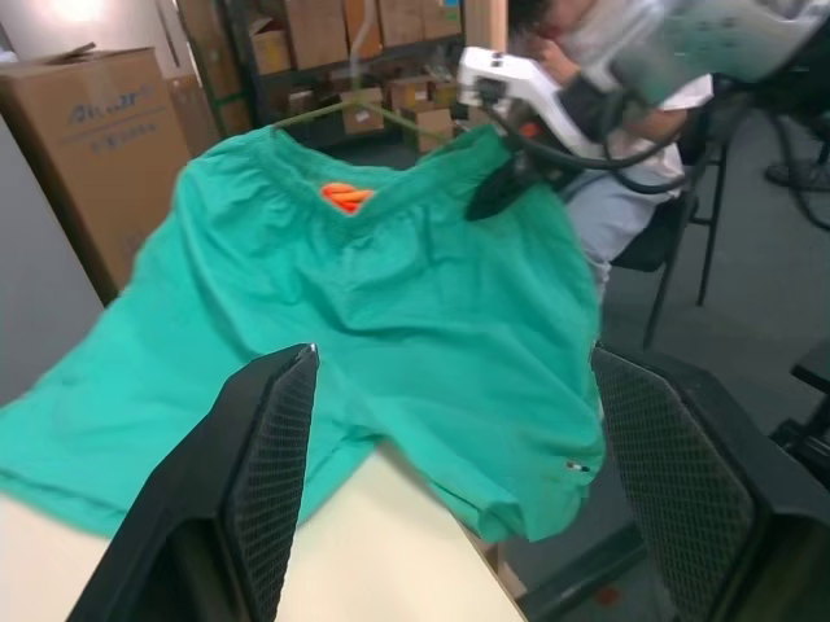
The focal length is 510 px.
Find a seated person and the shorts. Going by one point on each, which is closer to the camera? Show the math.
Seated person: at (599, 213), depth ≈ 102.7 cm
Shorts: at (388, 298), depth ≈ 40.8 cm
Depths: 40.8 < 102.7
Closer: shorts
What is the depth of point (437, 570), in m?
0.25
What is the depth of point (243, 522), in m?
0.06
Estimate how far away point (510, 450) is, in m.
0.32
